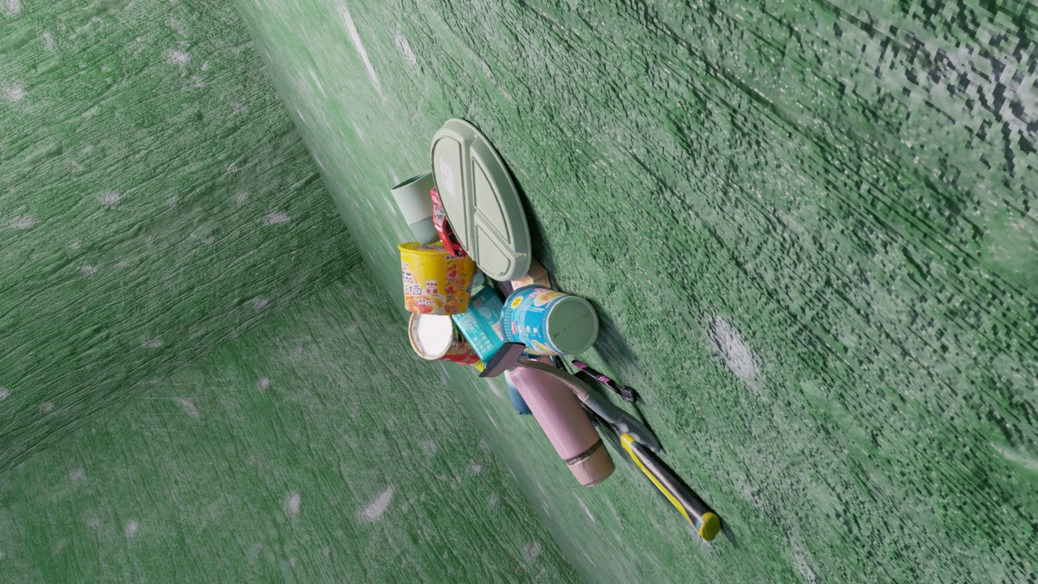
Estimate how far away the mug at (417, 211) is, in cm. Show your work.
Edge pixels: (409, 178), (437, 240)
Real span parallel to the image plane ≈ 11.4 cm
Span in pixels = √((437 − 409)² + (240 − 178)²) = 68 px
Focal length ≈ 740 px
Depth = focal length × real span / span in pixels = 740 × 11.4 / 68 = 124.1 cm
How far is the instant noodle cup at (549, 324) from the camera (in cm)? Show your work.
Edge pixels: (500, 320), (598, 320)
Real span parallel to the image plane ≈ 12.2 cm
Span in pixels = 598 − 500 = 98 px
Depth = focal length × real span / span in pixels = 740 × 12.2 / 98 = 92.1 cm
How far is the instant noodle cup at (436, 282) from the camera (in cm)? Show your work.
Edge pixels: (401, 269), (475, 269)
Real span parallel to the image plane ≈ 12.5 cm
Span in pixels = 475 − 401 = 74 px
Depth = focal length × real span / span in pixels = 740 × 12.5 / 74 = 125.0 cm
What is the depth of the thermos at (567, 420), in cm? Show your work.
Edge pixels: (524, 368), (600, 483)
Real span parallel to the image plane ≈ 20.1 cm
Span in pixels = √((600 − 524)² + (483 − 368)²) = 138 px
Depth = focal length × real span / span in pixels = 740 × 20.1 / 138 = 107.8 cm
